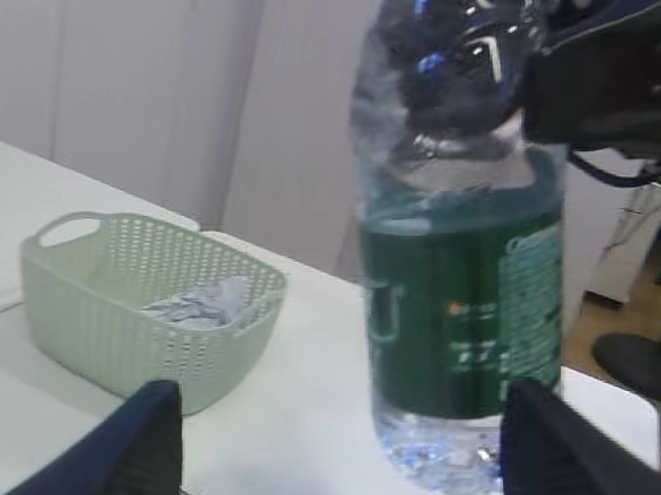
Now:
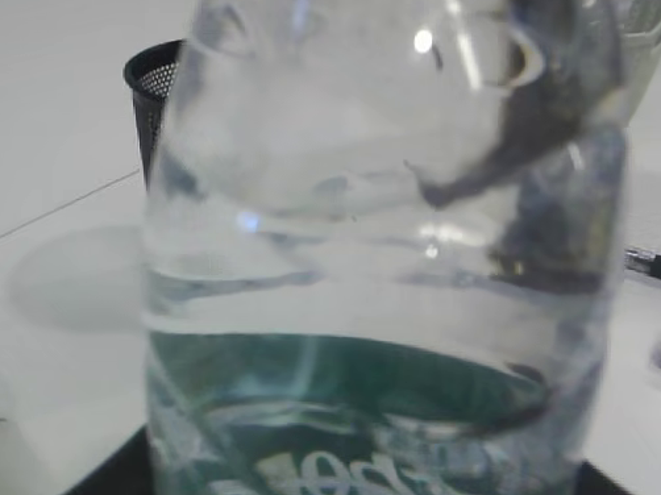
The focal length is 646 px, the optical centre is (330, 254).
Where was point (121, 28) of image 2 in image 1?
out of view
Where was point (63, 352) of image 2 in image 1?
out of view
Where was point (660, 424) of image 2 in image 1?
out of view
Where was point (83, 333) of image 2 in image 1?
out of view
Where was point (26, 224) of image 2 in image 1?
out of view
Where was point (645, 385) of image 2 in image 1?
out of view
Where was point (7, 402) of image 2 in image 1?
out of view
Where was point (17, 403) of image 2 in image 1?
out of view
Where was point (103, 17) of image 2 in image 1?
out of view
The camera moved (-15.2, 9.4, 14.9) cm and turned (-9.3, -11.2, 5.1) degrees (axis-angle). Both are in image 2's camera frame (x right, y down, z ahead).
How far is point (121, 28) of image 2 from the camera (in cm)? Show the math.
In image 1: out of view, so can't triangulate
Estimated depth: about 64.7 cm
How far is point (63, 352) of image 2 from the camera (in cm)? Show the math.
In image 1: out of view, so can't triangulate
Estimated depth: about 26.1 cm
